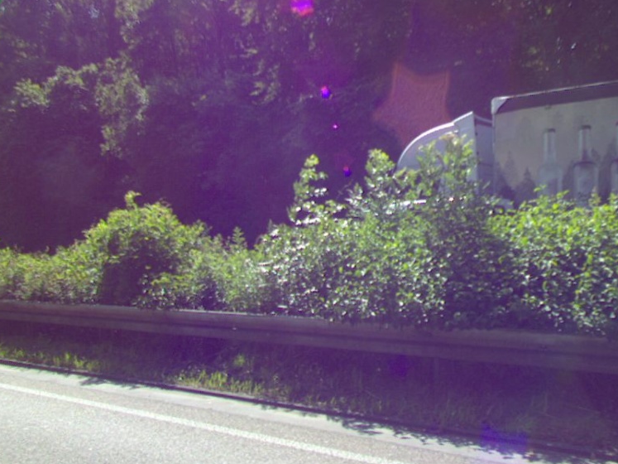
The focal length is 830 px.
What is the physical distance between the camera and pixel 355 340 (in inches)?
323

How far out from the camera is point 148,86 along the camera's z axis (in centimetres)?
3804

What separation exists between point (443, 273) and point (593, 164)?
768cm

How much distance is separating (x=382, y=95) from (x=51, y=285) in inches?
652

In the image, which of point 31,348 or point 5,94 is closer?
point 31,348

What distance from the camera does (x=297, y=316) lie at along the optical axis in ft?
28.4

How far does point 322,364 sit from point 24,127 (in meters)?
37.1

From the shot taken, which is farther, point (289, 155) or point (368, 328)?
point (289, 155)

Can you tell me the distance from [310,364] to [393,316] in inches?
65.5

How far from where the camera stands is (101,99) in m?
44.5

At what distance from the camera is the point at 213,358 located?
10270mm

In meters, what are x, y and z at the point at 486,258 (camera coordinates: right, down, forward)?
(1.66, 0.24, 7.59)

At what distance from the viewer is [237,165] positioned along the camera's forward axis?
120 ft

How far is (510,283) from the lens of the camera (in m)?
7.33

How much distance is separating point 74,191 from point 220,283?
34.4 metres

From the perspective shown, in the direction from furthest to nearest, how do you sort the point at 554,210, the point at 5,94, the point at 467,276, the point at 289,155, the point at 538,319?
the point at 5,94 > the point at 289,155 > the point at 554,210 > the point at 467,276 > the point at 538,319

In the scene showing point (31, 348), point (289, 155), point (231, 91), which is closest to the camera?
point (31, 348)

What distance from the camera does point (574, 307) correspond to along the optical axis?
6.43 m

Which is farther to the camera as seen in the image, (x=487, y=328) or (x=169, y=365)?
(x=169, y=365)

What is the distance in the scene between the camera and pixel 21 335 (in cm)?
1348

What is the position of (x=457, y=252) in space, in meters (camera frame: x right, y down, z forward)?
(1.45, 0.19, 7.98)

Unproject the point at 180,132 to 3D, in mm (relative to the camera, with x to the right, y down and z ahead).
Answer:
(-5370, -4082, 35453)

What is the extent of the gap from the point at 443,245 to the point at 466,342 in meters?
1.11
